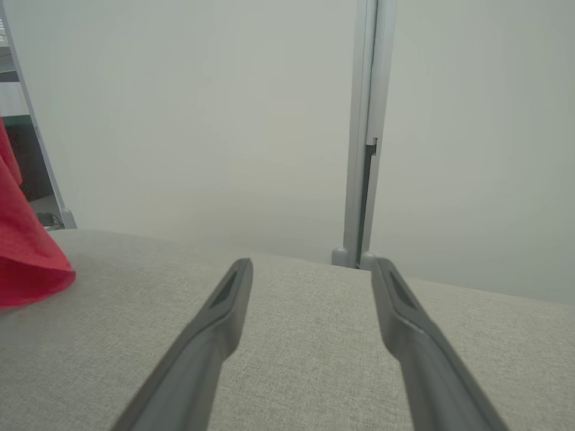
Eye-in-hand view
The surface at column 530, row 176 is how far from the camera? ~51.8 cm
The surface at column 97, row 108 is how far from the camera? ~83.4 cm
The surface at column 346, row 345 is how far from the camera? ~24.6 cm
